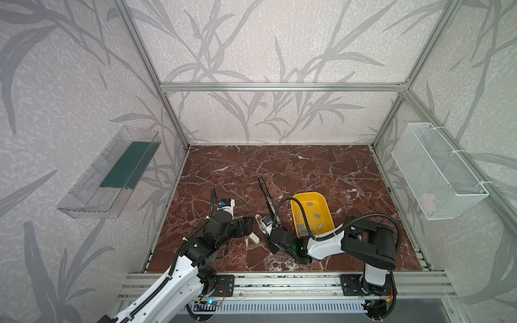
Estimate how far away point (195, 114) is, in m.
1.099
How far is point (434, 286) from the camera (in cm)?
77.2
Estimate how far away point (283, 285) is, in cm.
77.0
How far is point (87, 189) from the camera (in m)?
0.613
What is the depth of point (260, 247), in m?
0.851
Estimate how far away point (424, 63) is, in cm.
86.8
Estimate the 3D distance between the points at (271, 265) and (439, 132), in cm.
84.4
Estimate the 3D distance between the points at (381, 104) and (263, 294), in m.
1.074
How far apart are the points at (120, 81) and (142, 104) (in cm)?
13.6
